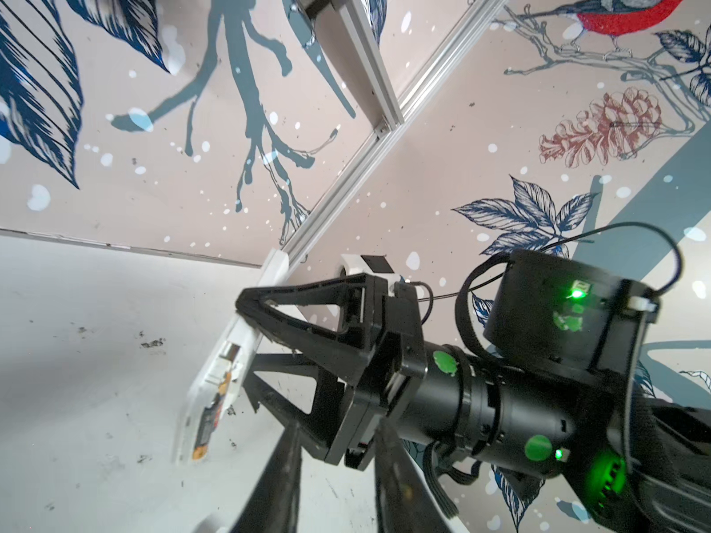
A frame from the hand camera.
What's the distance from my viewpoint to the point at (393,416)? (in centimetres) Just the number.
16.1

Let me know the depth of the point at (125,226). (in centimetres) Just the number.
39.6

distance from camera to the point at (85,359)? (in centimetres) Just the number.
24.6

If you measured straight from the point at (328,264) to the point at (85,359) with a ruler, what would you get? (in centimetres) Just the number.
49.3

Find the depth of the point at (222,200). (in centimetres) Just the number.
49.5

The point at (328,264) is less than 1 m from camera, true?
yes

